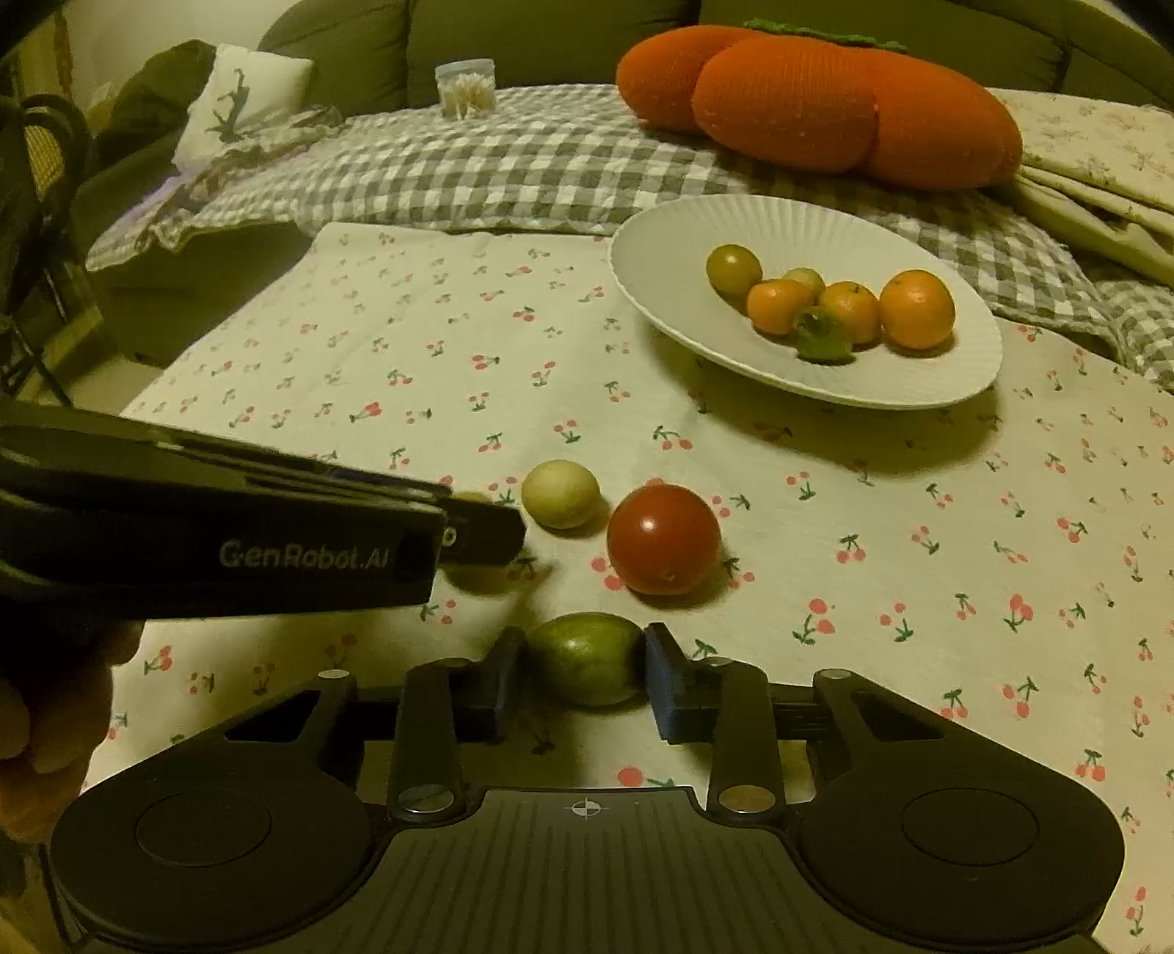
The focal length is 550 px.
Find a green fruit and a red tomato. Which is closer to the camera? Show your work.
Green fruit: at (588, 657), depth ≈ 12.4 cm
Red tomato: at (662, 531), depth ≈ 16.3 cm
Comparison: 12.4 < 16.3
Answer: green fruit
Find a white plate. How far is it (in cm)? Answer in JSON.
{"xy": [662, 246], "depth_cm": 27.4}
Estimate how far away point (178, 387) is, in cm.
29.5
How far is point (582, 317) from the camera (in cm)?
28.1
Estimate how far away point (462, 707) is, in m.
0.09
